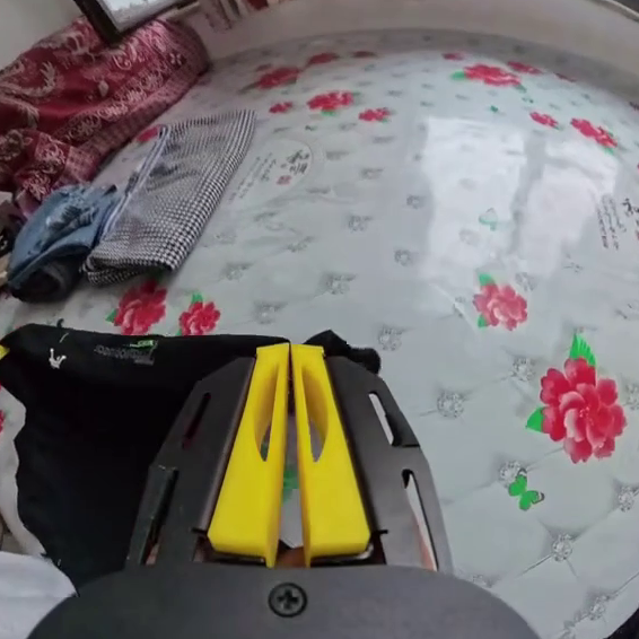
range to the surface at column 78, row 285: 0.627m
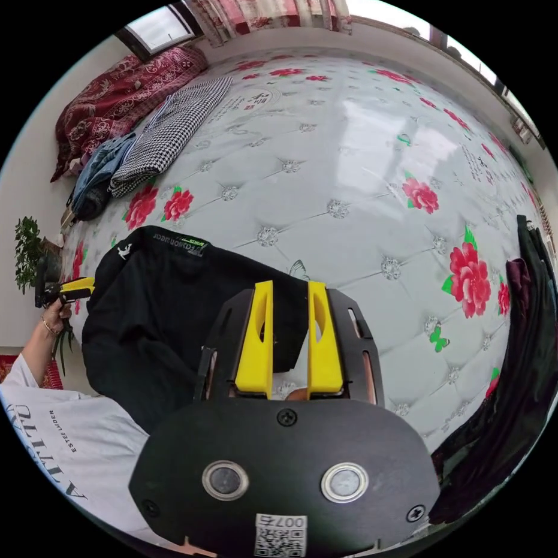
range to the surface at column 344, row 193: 0.227m
